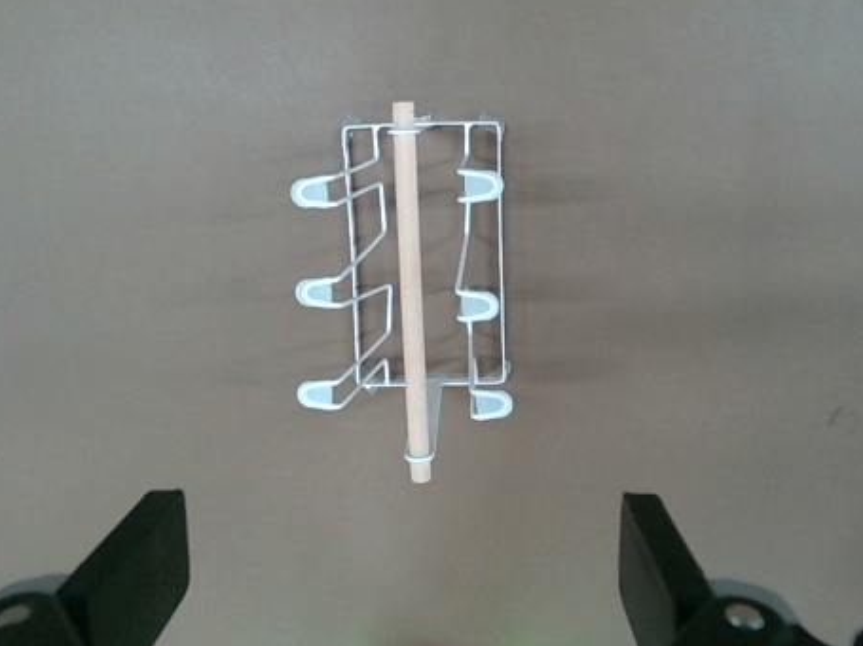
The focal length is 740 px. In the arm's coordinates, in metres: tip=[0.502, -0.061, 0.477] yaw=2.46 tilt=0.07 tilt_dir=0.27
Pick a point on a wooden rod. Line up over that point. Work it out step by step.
Wooden rod: pixel (403, 110)
Spot straight below the gripper: (459, 253)
Error right in the image ≈ -0.028 m
Error up in the image ≈ 0.111 m
Image right, in the arm's axes = (cos(yaw), sin(yaw)) = (cos(2.46), sin(2.46)) = (-0.777, 0.630)
Image up, in the arm's axes = (-sin(yaw), cos(yaw)) = (-0.630, -0.777)
Move = error right * image right + error up * image up = -0.028 * (-0.777, 0.630) + 0.111 * (-0.630, -0.777) = (-0.048, -0.104) m
Goal = tip + move = (0.502, -0.061) + (-0.048, -0.104) = (0.454, -0.165) m
Distance to move = sqrt((-0.048)^2 + (-0.104)^2) = 0.115 m
Lined up before moving (within 0.02 m)? 0.115 >= 0.02, so no
